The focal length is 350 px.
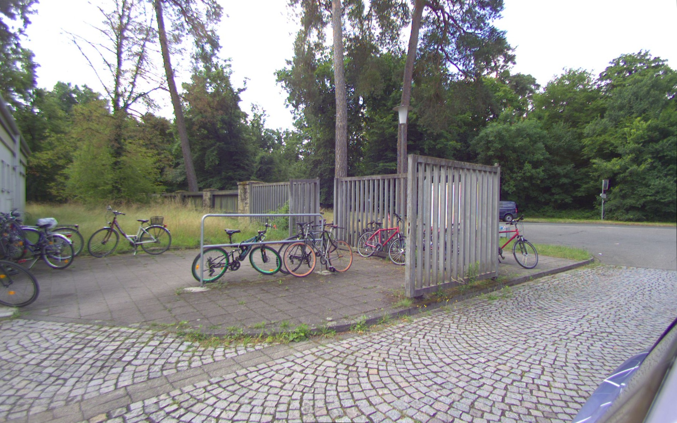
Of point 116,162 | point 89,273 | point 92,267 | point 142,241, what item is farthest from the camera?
point 116,162

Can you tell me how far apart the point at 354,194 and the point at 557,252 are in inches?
267

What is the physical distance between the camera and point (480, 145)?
40.3 m

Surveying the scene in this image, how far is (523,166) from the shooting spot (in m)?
45.1

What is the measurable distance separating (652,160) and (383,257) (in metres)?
39.2

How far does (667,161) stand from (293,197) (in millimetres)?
42628

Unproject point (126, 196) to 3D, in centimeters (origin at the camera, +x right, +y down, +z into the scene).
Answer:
(-1348, -70, 2270)

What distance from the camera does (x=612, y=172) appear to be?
1444 inches

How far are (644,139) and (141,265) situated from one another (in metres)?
46.3

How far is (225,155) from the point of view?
49322mm

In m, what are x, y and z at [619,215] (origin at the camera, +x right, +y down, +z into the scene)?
(30.26, 0.84, 37.12)

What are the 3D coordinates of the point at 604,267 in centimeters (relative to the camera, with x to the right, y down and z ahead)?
(733, 157, 948)

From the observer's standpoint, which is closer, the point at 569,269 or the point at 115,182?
the point at 569,269

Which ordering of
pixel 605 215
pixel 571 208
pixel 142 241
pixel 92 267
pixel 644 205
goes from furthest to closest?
pixel 571 208, pixel 605 215, pixel 644 205, pixel 142 241, pixel 92 267

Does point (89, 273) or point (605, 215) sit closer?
point (89, 273)

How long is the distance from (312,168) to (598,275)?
4000 cm

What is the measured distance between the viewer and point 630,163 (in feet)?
116

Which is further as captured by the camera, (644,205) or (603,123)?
(603,123)

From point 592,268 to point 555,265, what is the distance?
119cm

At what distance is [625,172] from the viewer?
3509cm

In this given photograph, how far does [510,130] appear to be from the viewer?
38033 mm

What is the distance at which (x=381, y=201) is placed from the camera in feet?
30.8

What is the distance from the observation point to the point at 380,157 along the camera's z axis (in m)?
40.8
